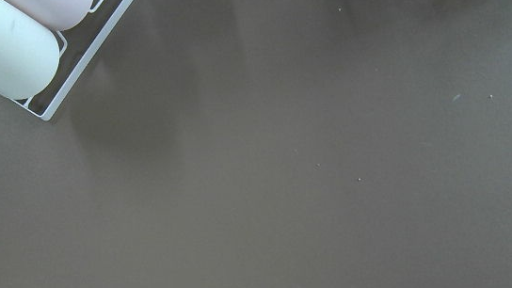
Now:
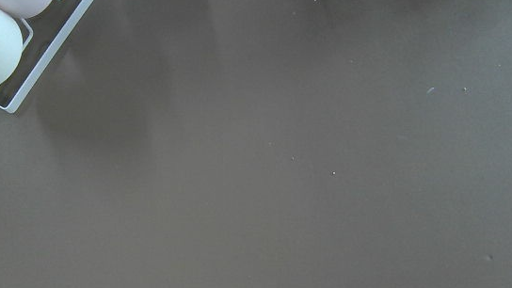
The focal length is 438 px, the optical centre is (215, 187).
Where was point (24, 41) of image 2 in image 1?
[60, 53]
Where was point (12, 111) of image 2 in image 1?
[47, 119]
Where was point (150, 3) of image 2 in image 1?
[178, 14]
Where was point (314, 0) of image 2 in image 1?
[339, 10]
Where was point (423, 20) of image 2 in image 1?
[447, 28]
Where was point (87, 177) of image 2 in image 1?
[117, 182]
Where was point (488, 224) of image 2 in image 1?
out of view
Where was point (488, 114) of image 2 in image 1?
out of view
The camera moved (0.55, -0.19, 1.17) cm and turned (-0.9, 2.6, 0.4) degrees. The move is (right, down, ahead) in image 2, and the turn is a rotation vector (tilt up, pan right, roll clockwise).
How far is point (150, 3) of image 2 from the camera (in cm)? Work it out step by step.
Same point in image 1: (178, 14)
Lens distortion: small
Corrected for the turn = (178, 14) rotated by (0.9, -2.6, -0.4) degrees = (156, 5)
Parallax in x = 156 - 150 = 6 px, too small to triangulate
Depth ≈ 45.9 cm
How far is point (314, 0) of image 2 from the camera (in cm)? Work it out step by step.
Same point in image 1: (339, 10)
Lens distortion: small
Corrected for the turn = (339, 10) rotated by (0.9, -2.6, -0.4) degrees = (317, 3)
Parallax in x = 317 - 314 = 3 px, too small to triangulate
Depth ≈ 45.5 cm
